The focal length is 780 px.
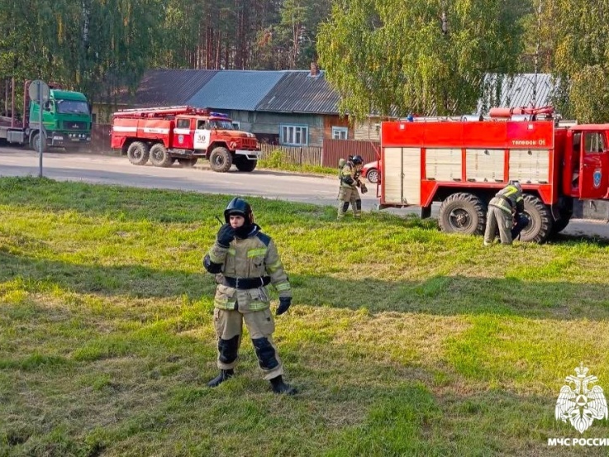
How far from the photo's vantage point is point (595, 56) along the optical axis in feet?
82.9

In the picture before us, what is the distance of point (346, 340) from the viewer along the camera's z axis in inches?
310

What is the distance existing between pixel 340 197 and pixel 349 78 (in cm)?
1351

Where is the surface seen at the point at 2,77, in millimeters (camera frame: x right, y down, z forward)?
(-16076, -8038, 41008)

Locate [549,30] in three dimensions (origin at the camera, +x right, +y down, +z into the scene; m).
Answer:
(8.73, -7.08, 27.81)

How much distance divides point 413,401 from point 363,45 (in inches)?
911

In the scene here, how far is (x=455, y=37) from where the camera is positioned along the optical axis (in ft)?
83.9

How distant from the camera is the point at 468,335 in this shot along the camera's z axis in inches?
313

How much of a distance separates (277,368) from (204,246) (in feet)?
22.3

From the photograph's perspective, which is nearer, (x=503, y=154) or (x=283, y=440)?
(x=283, y=440)

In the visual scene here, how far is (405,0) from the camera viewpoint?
26611 millimetres

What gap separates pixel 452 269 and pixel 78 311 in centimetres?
553

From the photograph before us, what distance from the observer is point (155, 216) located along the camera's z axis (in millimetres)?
15041

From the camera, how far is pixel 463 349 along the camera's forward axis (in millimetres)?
7435

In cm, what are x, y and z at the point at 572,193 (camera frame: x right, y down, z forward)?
(478, -62, 1392)

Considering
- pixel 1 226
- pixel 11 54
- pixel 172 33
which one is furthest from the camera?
pixel 172 33

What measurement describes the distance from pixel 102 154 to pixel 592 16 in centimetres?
2198

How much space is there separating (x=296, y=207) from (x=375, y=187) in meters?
8.05

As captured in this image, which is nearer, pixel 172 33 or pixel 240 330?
pixel 240 330

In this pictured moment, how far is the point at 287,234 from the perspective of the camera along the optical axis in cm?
1401

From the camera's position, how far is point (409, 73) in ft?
86.2

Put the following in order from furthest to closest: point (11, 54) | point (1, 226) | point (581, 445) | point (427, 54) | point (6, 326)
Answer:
point (11, 54) → point (427, 54) → point (1, 226) → point (6, 326) → point (581, 445)

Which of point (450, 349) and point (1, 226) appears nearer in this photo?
point (450, 349)
